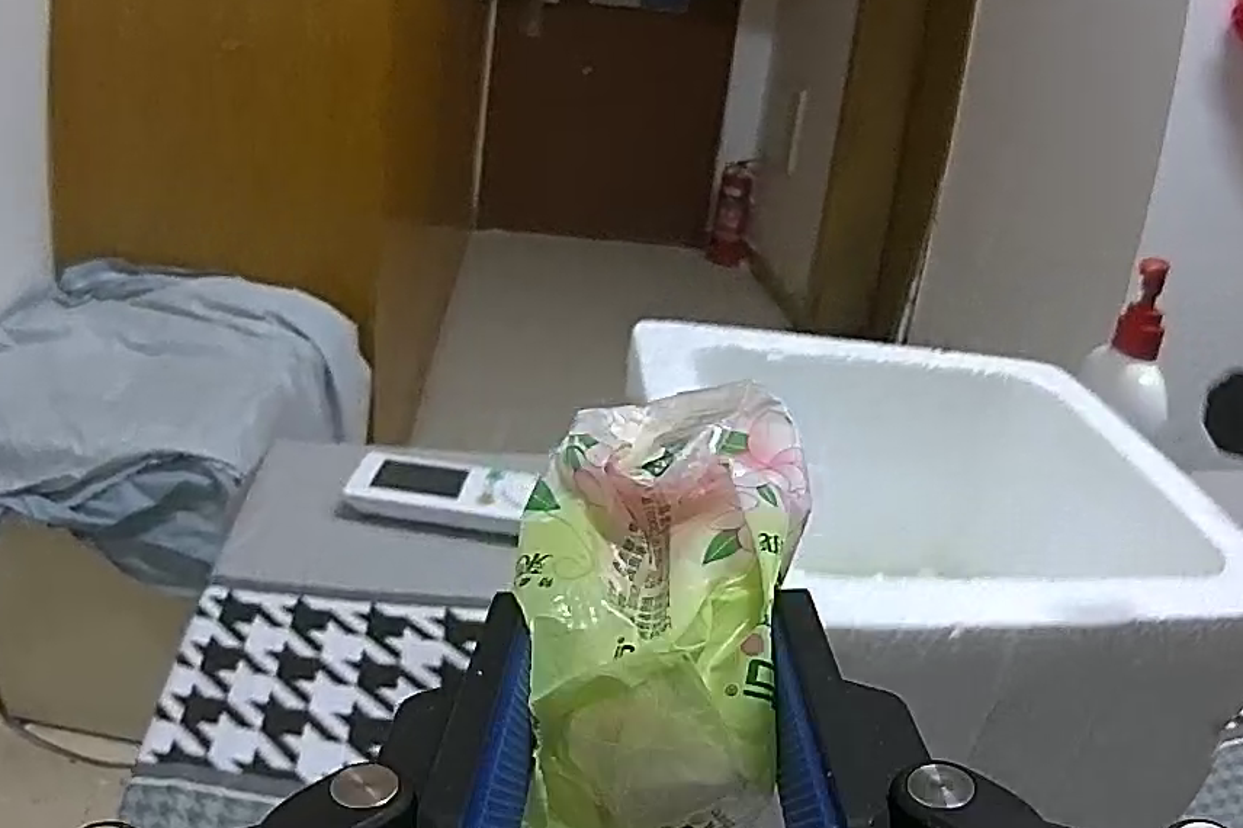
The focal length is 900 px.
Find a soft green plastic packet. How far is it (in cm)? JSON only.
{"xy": [662, 610], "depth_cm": 11.2}
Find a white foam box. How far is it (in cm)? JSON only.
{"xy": [1049, 610], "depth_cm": 18.1}
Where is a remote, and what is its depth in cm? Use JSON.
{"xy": [437, 488], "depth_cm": 47.6}
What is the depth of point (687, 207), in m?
3.98
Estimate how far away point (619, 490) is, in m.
0.13
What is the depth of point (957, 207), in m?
2.08
